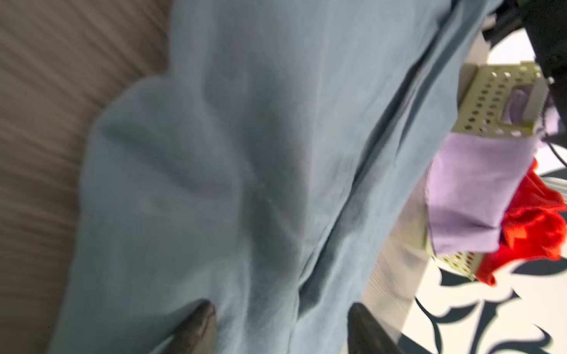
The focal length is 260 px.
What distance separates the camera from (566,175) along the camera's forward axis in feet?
2.118

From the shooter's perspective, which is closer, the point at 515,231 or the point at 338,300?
the point at 338,300

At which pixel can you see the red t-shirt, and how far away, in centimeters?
(533, 223), 33.0 centimeters

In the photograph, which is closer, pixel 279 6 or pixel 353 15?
pixel 279 6

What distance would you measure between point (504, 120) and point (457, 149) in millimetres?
78

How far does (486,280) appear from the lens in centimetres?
42.3

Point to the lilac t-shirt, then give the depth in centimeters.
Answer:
[470,199], 34.3 centimeters

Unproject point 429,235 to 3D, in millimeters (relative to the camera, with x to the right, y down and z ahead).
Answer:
(242, 91, 438)

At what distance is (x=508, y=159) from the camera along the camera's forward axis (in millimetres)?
286

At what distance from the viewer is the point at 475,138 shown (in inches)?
11.59

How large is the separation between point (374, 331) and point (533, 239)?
397 mm

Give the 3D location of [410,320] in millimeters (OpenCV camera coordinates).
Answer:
(325, 343, 677)

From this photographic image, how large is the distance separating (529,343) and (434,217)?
45.4 centimetres

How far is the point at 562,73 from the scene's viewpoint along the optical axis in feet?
0.715

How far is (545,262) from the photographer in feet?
2.037

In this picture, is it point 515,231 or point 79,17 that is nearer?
point 79,17

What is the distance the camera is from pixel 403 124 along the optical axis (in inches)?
6.24

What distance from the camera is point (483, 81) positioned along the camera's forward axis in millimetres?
392
